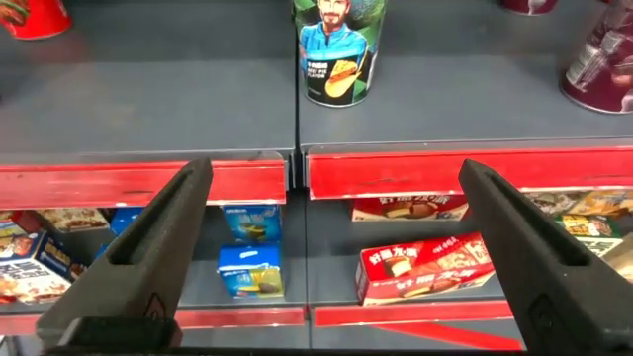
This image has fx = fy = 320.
the point at (37, 138) range from camera (centimetres): 28.2
depth at the point at (505, 99) (centimetres): 31.7
the point at (598, 288) z-depth (centimetres): 7.0
real distance the point at (146, 25) to the point at (132, 327) (centimetres): 44.8
Distance (the point at (86, 314), the point at (37, 138)) (centimetres): 30.2
measured distance the point at (156, 149) to the point at (505, 99) (centimetres): 33.1
